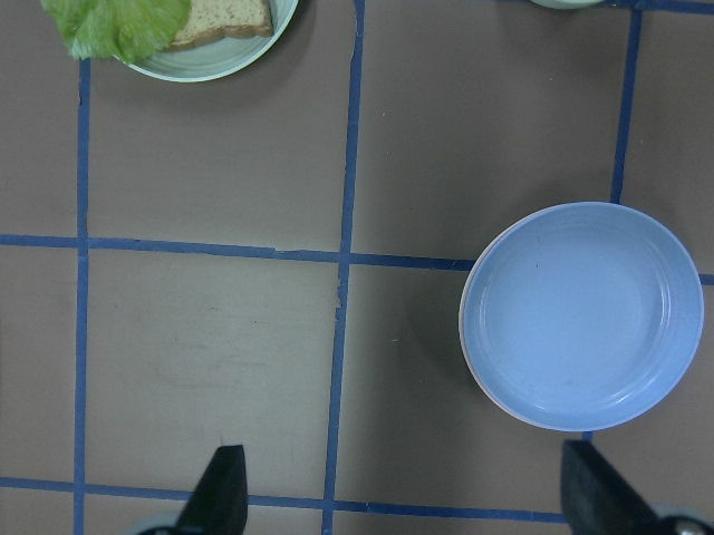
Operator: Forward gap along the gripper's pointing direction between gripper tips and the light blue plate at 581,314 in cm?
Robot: about 31.9 centimetres
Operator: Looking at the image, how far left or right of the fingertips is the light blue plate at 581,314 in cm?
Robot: right by 19.0 centimetres
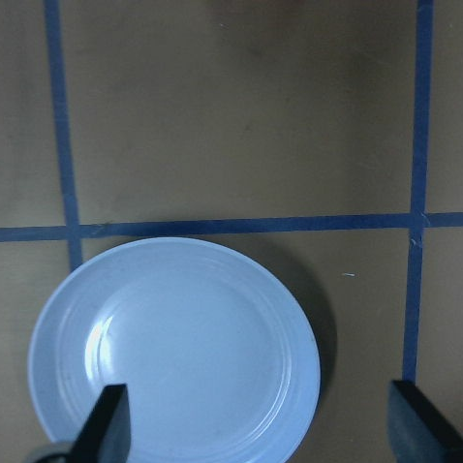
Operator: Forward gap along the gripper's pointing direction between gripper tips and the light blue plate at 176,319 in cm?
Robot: about 16.0 centimetres
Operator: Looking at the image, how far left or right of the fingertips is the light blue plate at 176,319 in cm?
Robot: left by 4.5 centimetres
